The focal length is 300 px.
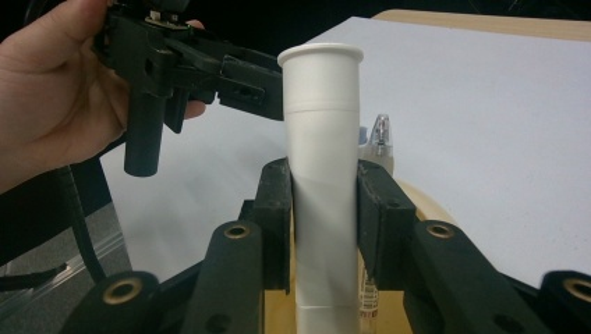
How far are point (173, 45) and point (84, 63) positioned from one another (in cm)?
8.4

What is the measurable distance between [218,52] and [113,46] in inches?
2.58

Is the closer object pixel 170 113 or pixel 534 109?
pixel 170 113

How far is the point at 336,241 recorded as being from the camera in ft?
0.30

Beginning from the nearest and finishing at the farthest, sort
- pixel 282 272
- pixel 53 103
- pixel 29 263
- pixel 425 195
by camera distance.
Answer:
1. pixel 282 272
2. pixel 53 103
3. pixel 425 195
4. pixel 29 263

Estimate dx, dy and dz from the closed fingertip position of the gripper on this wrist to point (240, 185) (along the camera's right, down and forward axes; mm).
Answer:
(-63, 13, 188)

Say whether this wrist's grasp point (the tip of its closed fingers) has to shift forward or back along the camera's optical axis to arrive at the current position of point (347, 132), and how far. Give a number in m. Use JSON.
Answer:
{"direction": "back", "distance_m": 0.020}

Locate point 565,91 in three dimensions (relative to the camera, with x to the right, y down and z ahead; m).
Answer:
(0.248, -0.069, 0.276)

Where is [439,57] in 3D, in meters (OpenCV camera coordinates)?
(0.182, -0.137, 0.380)

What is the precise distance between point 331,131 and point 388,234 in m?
0.03

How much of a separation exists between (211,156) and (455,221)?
10.11 inches

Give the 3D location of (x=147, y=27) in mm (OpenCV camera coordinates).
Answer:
(-77, -73, 157)

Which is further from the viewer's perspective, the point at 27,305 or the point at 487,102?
the point at 27,305

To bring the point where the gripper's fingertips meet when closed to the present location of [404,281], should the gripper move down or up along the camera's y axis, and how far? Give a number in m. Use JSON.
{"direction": "down", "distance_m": 0.023}

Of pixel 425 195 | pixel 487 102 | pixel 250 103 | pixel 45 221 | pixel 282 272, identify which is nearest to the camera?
pixel 282 272

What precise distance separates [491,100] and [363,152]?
0.27 metres

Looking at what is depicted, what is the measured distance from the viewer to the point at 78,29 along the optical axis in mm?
165

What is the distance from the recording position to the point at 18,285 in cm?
106.7

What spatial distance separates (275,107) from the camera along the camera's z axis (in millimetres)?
155

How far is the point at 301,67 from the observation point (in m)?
0.09

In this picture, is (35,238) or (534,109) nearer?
(534,109)

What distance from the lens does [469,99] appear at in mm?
304

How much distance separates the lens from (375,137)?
0.10 m

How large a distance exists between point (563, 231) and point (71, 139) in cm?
33.3

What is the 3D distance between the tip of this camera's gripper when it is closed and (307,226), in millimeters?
23

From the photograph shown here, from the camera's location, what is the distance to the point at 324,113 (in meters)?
0.09

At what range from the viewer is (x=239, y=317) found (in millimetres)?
47
